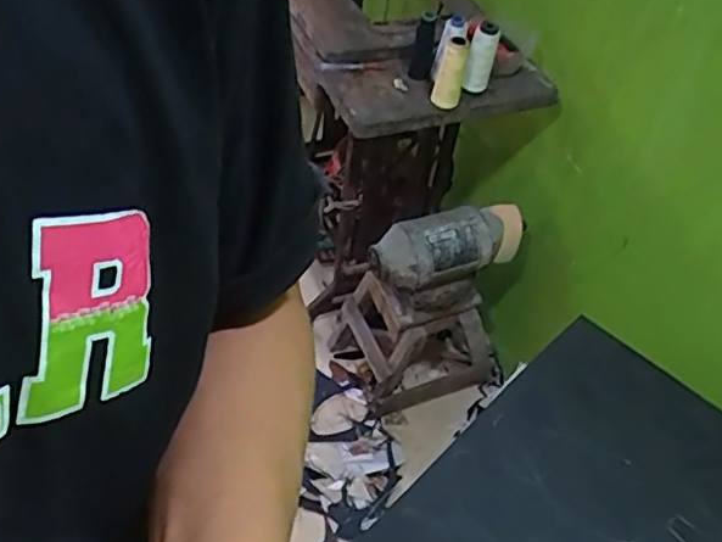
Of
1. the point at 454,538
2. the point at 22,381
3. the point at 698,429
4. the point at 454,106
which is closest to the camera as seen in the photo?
the point at 22,381

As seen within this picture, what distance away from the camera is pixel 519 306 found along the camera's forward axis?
1585mm

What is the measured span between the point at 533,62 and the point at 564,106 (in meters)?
0.099

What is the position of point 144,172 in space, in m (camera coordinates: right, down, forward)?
(-0.068, -0.031, 0.218)

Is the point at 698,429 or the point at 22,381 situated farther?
the point at 698,429

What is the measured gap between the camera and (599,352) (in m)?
0.830

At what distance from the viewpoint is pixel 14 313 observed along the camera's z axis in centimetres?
19.3

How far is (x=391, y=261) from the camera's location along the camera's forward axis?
1.238m

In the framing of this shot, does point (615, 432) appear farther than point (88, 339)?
Yes

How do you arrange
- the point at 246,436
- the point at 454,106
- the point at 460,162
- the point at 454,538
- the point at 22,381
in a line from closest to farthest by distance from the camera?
the point at 22,381 < the point at 246,436 < the point at 454,538 < the point at 454,106 < the point at 460,162

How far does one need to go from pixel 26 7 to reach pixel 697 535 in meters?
0.708

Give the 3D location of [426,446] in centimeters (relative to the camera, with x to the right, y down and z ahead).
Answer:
(13.9, 37.2, 148.1)

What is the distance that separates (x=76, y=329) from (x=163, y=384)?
54 millimetres

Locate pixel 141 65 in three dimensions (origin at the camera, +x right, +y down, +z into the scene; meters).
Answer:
(-0.066, -0.062, 0.211)

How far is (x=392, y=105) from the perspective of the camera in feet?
3.847

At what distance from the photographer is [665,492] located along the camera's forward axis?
0.687 m

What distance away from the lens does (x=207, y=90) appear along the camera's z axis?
0.772 ft

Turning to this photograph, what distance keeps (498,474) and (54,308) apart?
23.08 inches

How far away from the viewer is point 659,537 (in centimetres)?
66.3

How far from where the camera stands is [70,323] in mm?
209

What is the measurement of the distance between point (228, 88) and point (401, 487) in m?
1.292

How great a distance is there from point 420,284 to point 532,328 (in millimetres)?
422
